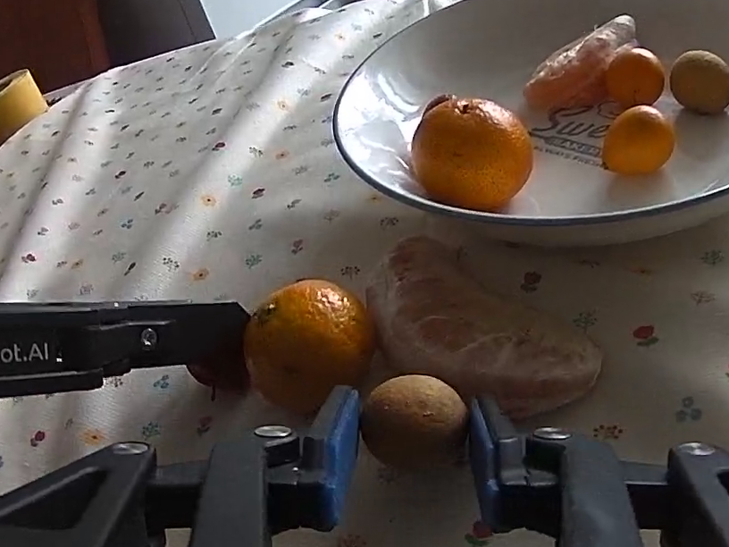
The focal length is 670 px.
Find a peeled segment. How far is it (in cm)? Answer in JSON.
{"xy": [490, 346], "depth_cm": 17.7}
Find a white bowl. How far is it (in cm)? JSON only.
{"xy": [481, 47], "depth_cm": 31.8}
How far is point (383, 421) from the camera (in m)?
0.127
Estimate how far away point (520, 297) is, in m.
0.211
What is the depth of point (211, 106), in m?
0.411
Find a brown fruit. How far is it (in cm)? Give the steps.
Position in the image: (416, 418)
Opposite edges: (413, 375), (413, 469)
Size in the image = 469 − 375 = 94 px
True size ≈ 1.9 cm
Distance = focal length × true size ÷ size in the image = 670 × 1.9 ÷ 94 = 13.5 cm
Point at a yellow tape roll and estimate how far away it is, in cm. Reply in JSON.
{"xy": [9, 104], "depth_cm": 48.0}
